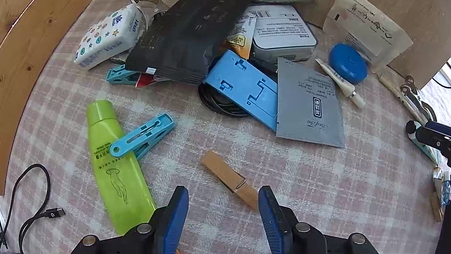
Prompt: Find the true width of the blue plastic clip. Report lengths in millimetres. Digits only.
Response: 19

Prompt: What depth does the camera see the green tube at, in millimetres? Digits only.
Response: 127

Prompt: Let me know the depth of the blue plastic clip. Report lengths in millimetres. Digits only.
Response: 132

